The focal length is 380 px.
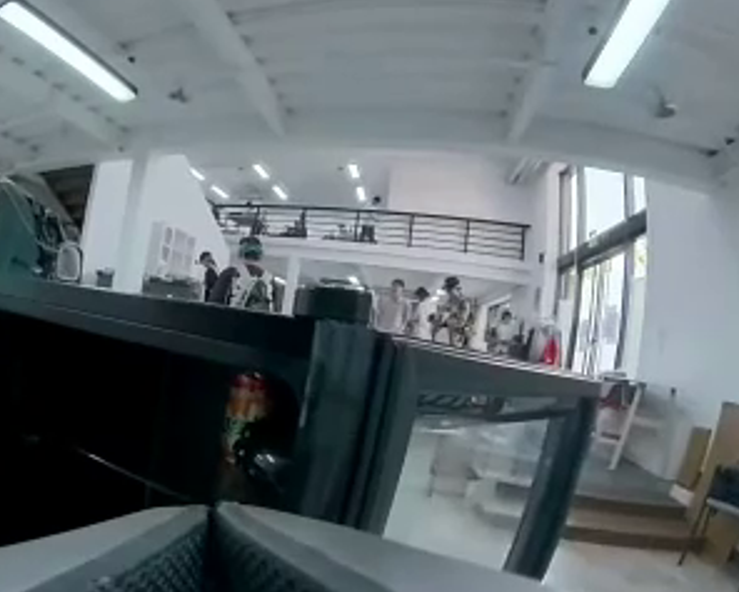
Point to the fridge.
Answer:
[133,413]

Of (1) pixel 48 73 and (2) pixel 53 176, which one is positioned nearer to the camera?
(1) pixel 48 73

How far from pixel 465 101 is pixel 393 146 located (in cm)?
72.7

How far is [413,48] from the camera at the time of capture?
2493mm

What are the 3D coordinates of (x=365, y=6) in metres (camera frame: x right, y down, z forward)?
(0.108, -1.734, 2.078)

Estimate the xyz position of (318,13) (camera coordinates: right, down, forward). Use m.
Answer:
(-0.181, -1.739, 2.087)

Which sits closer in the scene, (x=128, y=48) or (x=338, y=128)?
(x=128, y=48)

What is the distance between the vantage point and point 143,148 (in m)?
3.021

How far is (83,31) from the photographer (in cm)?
168.4

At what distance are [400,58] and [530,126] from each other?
1.500 metres

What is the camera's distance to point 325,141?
3.423 m

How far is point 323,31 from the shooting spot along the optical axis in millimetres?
2237

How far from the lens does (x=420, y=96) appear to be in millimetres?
3046

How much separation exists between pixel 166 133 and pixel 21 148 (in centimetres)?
167.2

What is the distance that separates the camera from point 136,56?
2053 mm

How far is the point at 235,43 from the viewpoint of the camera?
2.195 meters

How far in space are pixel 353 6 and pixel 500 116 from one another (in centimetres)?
178.4
